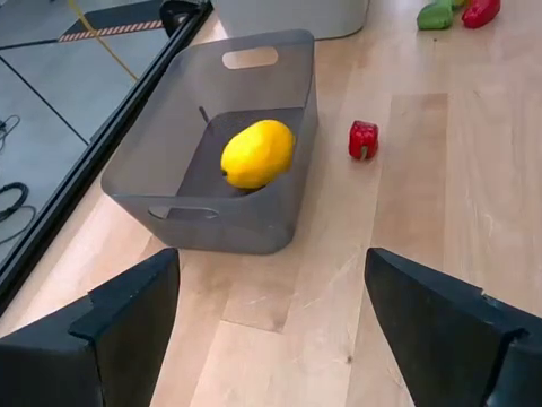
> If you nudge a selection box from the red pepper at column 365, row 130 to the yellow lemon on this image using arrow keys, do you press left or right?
Left
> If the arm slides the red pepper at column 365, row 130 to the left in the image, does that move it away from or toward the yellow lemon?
Toward
